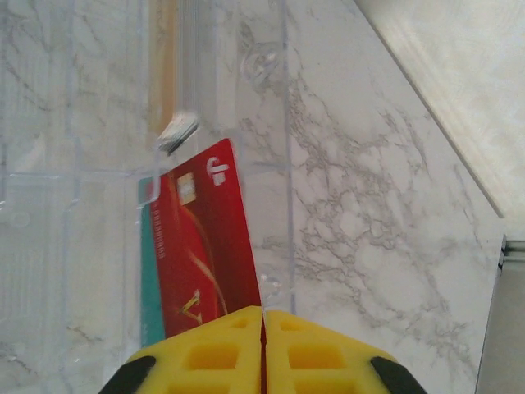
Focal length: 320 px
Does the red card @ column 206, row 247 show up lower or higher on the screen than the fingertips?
higher
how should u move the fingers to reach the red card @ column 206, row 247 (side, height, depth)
left 1.9cm / up 1.3cm / forward 2.1cm
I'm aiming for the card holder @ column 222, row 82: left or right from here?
left
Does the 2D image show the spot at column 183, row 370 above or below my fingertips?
below
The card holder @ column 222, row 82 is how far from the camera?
23.0cm
